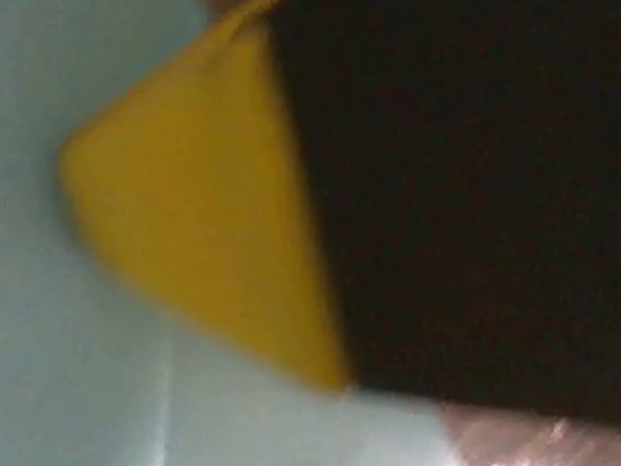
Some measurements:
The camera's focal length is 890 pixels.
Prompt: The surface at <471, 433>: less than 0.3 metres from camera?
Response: yes

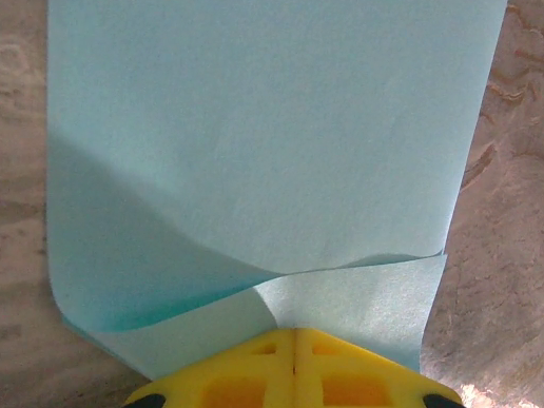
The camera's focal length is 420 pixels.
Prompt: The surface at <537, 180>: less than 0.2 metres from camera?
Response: yes

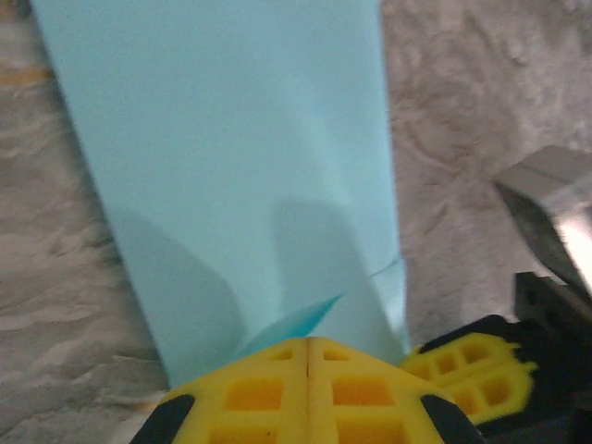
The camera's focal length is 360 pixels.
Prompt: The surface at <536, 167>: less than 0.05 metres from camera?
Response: no

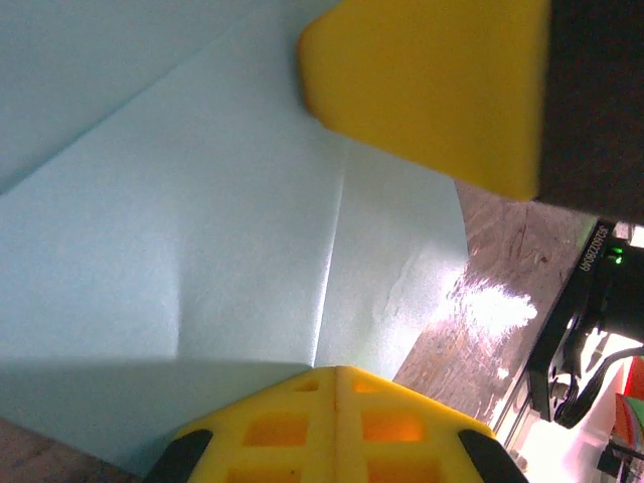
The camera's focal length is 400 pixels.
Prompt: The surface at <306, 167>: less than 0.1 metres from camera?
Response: yes

